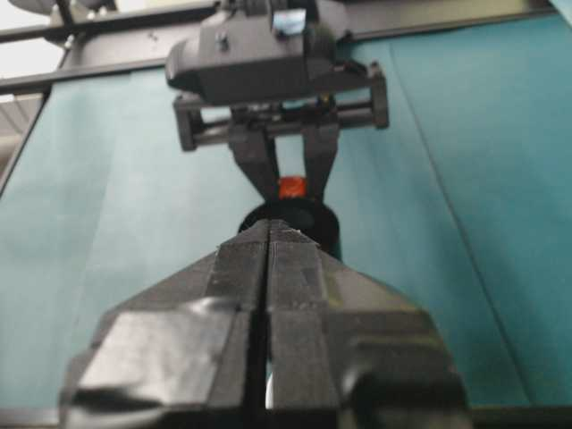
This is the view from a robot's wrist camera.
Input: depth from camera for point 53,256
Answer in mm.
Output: 529 mm, roughly.
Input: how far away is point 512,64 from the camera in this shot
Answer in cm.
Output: 70.4 cm, roughly.
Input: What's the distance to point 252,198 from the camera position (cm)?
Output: Its depth is about 56.0 cm.
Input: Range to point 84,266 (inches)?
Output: I'd estimate 20.3 in.
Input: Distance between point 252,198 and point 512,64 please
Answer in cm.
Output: 39.4 cm or so.
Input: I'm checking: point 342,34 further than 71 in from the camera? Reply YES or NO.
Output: NO.
